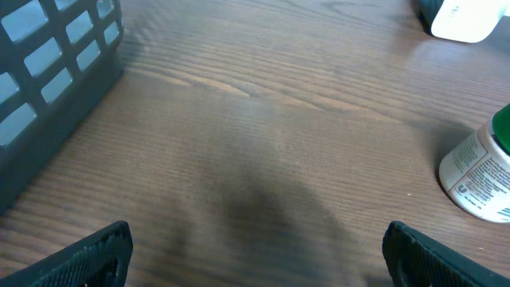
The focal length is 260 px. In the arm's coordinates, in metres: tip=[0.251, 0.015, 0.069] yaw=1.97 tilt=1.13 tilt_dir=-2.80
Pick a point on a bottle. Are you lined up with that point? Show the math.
Bottle: at (475, 164)
Where the gripper would land if lowered vertically: (238, 279)
Error right in the image ≈ 0.171 m
Error up in the image ≈ 0.076 m
Image right, in the arm's axes = (cos(yaw), sin(yaw)) = (cos(1.97), sin(1.97)) = (-0.389, 0.921)
Image up, in the arm's axes = (-sin(yaw), cos(yaw)) = (-0.921, -0.389)
Move = error right · image right + error up · image up = 0.171 · (-0.389, 0.921) + 0.076 · (-0.921, -0.389) = (-0.137, 0.128) m
Goal = tip + move = (0.251, 0.015) + (-0.137, 0.128) = (0.114, 0.143) m
Length of the move = √((-0.137)² + 0.128²) = 0.187 m
Lined up (within 0.02 m)? 0.187 ≥ 0.02, so no
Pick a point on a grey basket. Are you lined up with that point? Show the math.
Grey basket: at (60, 34)
Where the gripper would land if lowered vertically: (238, 279)
Error right in the image ≈ -0.122 m
Error up in the image ≈ 0.117 m
Image right, in the arm's axes = (cos(yaw), sin(yaw)) = (cos(1.97), sin(1.97)) = (-0.389, 0.921)
Image up, in the arm's axes = (-sin(yaw), cos(yaw)) = (-0.921, -0.389)
Move = error right · image right + error up · image up = -0.122 · (-0.389, 0.921) + 0.117 · (-0.921, -0.389) = (-0.060, -0.158) m
Goal = tip + move = (0.251, 0.015) + (-0.060, -0.158) = (0.191, -0.143) m
Length of the move = √((-0.060)² + (-0.158)²) = 0.169 m
Lined up (within 0.02 m)? 0.169 ≥ 0.02, so no
